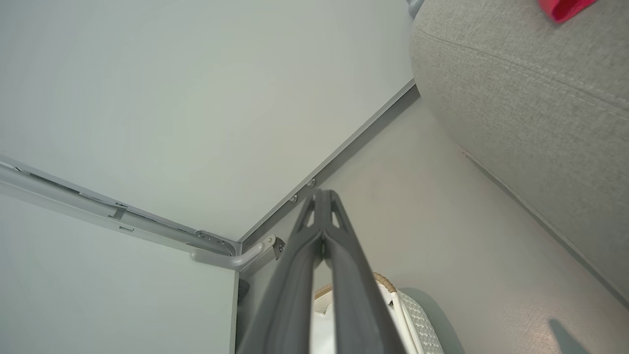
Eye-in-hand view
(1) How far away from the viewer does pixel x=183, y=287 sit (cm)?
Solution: 69.3 centimetres
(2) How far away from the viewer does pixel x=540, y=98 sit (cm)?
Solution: 17.4 centimetres
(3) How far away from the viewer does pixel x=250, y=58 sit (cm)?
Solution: 56.2 centimetres
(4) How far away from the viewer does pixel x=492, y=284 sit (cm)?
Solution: 39.1 centimetres
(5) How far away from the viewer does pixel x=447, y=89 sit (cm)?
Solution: 28.6 centimetres
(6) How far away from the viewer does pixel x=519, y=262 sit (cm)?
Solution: 37.7 centimetres
